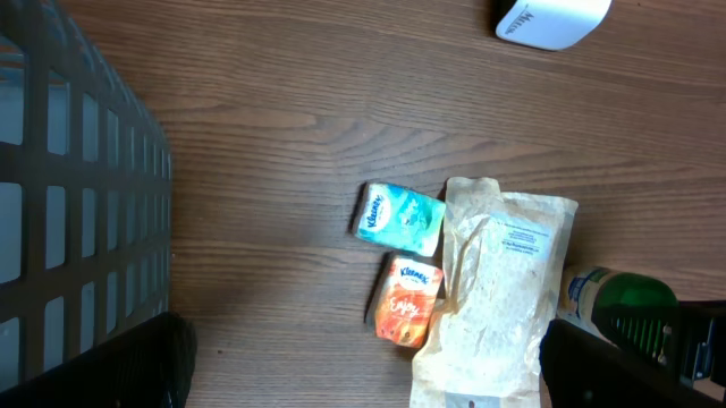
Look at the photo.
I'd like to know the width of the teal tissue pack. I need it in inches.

2.1

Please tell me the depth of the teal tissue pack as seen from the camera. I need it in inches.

12.9

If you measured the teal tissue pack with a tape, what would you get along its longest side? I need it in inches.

2.9

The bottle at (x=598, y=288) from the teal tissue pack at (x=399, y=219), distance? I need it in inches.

7.7

